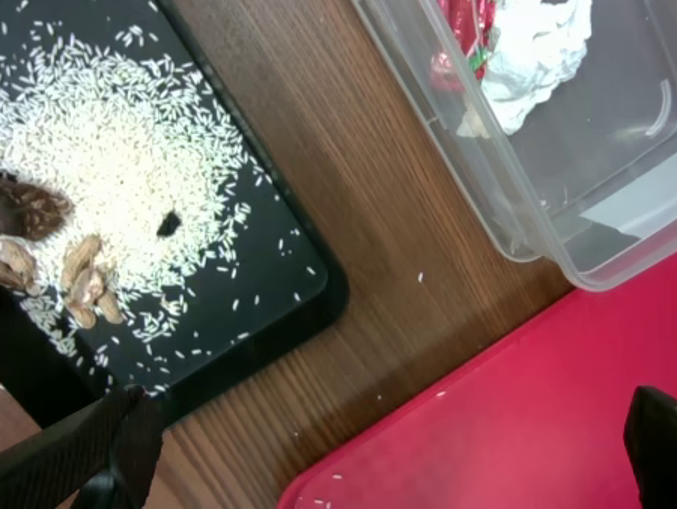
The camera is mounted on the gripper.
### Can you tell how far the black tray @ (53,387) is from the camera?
0.294 meters

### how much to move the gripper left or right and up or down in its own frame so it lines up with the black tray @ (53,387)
0.207 meters left, 0.138 meters down

